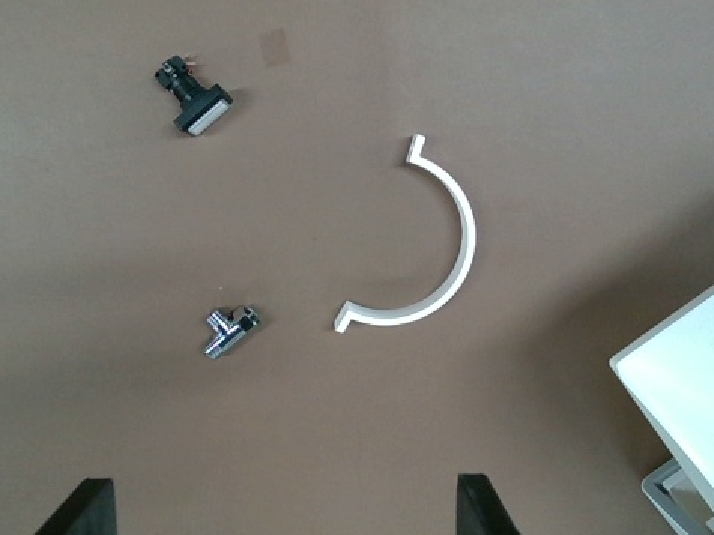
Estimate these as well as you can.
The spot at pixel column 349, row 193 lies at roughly 53.8 centimeters from the camera.
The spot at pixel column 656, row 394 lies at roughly 43.3 centimeters from the camera.
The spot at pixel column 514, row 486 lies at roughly 61.1 centimeters from the camera.
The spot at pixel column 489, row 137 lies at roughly 53.7 centimeters from the camera.
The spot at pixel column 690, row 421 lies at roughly 43.7 centimeters from the camera.
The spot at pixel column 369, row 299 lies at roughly 55.9 centimeters from the camera.
